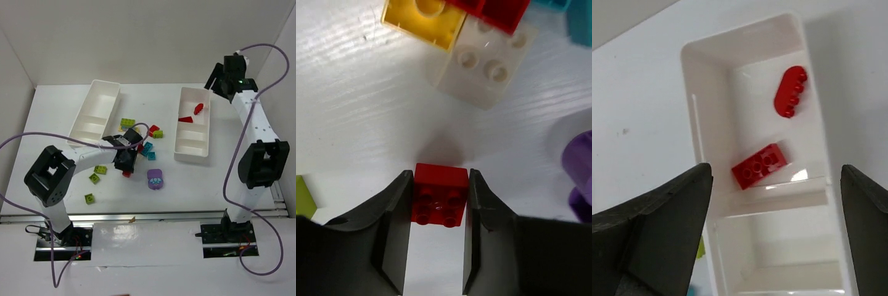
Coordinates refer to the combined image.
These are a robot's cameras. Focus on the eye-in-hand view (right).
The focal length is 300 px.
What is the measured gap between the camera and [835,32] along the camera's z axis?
1.162 ft

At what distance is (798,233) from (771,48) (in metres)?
0.232

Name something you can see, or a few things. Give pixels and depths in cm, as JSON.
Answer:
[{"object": "red brick", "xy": [759, 164], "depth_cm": 37.8}]

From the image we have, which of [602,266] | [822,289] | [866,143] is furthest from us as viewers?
[866,143]

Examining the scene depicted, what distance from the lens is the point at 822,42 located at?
0.361m

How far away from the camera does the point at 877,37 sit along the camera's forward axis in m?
0.334

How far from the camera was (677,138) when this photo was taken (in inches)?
17.94

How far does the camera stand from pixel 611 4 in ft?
1.363

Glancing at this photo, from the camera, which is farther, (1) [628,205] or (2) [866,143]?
(2) [866,143]

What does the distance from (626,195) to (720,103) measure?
22.1cm

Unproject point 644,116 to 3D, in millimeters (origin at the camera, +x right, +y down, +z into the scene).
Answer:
(-141, -48, 479)

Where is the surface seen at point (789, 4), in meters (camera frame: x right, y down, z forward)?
(0.063, -0.185, 0.377)

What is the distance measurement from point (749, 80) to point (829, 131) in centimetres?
12.6

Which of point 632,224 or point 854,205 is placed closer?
point 632,224

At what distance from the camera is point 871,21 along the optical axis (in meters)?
0.335

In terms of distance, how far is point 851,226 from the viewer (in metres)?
0.117

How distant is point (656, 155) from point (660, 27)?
0.190m

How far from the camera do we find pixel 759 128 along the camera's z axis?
1.305 ft
